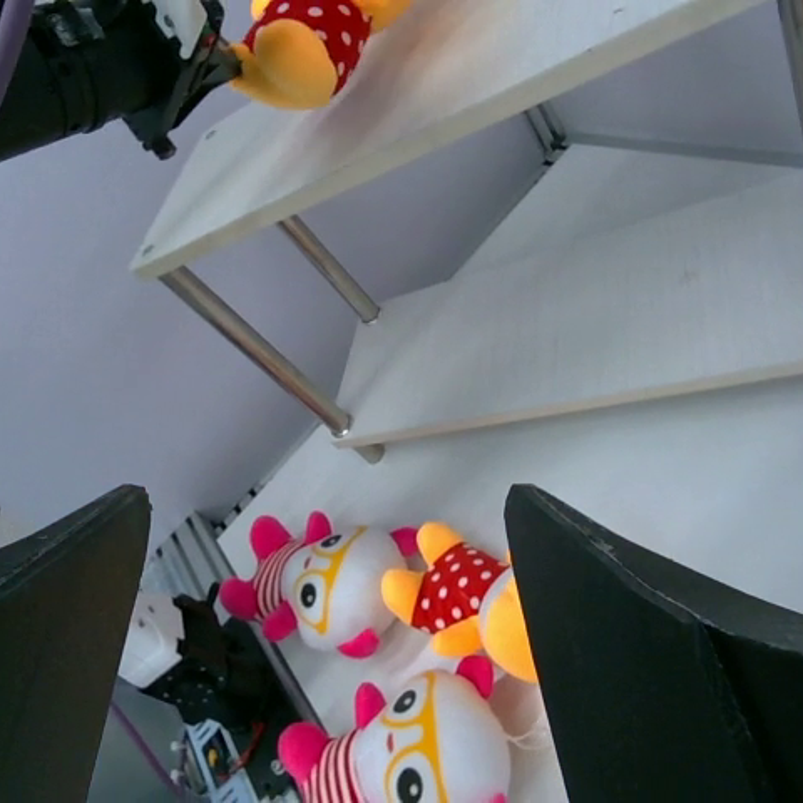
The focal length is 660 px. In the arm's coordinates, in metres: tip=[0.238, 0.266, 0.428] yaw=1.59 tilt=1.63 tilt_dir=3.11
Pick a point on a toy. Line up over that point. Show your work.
Toy: pixel (301, 42)
Spot straight below the gripper: below the image
Error right in the image: about -0.021 m
Error up in the image: about 0.352 m
Image right, in the arm's axes = (cos(yaw), sin(yaw)) = (cos(1.59), sin(1.59)) = (-0.019, 1.000)
Image up, in the arm's axes = (-sin(yaw), cos(yaw)) = (-1.000, -0.019)
Move = error right * image right + error up * image up = -0.021 * (-0.019, 1.000) + 0.352 * (-1.000, -0.019) = (-0.352, -0.028) m
New position = tip + move = (0.238, 0.266) + (-0.352, -0.028) = (-0.114, 0.238) m
Length of the move = sqrt((-0.352)^2 + (-0.028)^2) = 0.353 m
Already lined up (within 0.02 m)? 0.353 >= 0.02, so no
